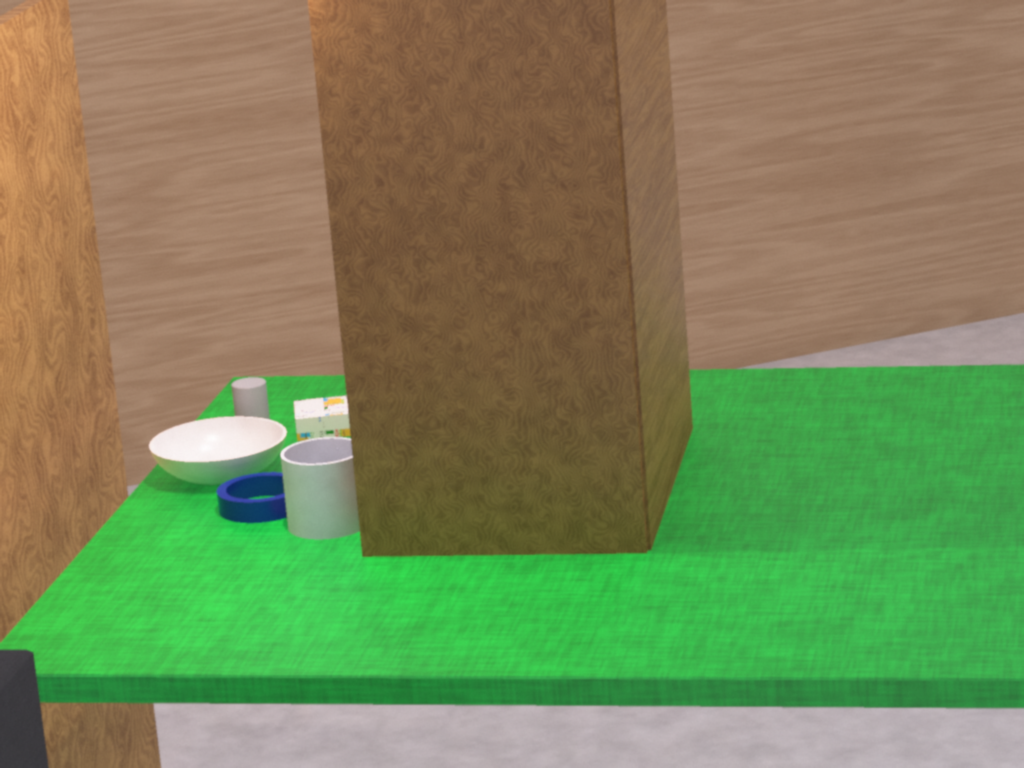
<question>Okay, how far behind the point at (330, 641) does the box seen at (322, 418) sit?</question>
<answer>2 feet.</answer>
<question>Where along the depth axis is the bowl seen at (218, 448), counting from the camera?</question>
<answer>12 feet.</answer>
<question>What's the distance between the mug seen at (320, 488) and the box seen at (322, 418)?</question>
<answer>1 foot.</answer>
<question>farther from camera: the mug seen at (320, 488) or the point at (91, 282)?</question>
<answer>The point at (91, 282).</answer>
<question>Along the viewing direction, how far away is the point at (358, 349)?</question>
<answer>10 feet.</answer>
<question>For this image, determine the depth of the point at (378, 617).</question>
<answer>10 feet.</answer>
